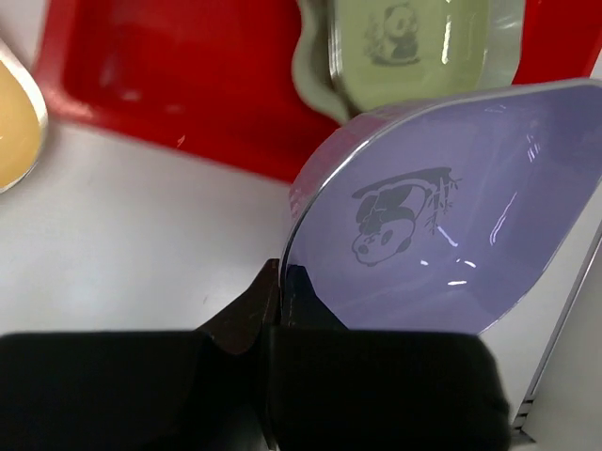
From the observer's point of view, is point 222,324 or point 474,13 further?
point 474,13

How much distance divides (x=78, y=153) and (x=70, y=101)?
82 millimetres

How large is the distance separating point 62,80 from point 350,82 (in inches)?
7.84

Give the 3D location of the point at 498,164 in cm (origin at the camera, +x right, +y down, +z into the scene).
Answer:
(9.4, -3.1, 17.6)

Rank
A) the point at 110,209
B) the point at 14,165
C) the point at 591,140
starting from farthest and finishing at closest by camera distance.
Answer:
the point at 110,209 → the point at 14,165 → the point at 591,140

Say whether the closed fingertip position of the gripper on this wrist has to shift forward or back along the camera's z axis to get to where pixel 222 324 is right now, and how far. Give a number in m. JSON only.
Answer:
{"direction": "back", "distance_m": 0.067}

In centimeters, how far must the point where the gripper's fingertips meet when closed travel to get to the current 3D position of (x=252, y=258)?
19.9

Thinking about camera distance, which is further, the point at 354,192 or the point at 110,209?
the point at 110,209

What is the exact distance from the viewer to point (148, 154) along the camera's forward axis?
0.282 metres

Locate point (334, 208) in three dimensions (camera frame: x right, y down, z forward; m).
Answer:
(0.014, -0.009, 0.154)

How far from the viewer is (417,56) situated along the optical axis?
324 mm

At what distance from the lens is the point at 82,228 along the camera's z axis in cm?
27.6

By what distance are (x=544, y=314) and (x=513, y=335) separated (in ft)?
0.243

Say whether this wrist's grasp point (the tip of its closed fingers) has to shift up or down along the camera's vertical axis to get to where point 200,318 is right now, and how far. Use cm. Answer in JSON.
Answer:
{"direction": "down", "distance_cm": 6.6}

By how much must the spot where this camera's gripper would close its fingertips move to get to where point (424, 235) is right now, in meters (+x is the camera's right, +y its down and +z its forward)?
(0.071, -0.013, 0.043)

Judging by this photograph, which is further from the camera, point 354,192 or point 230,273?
point 230,273

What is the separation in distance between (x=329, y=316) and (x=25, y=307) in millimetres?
285

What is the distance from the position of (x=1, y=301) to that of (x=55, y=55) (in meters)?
0.189

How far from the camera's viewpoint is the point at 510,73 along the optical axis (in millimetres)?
326

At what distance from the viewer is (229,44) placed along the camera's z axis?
28.3 cm

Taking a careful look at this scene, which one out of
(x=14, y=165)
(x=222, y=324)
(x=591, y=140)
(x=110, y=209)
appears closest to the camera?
(x=222, y=324)

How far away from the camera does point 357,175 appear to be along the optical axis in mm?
150

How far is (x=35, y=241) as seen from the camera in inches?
10.46

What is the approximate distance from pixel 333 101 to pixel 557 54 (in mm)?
284

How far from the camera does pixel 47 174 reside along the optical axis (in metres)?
0.257

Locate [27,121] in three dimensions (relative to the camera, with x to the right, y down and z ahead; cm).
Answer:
(-17.0, -6.7, 22.7)

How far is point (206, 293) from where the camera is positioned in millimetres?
334
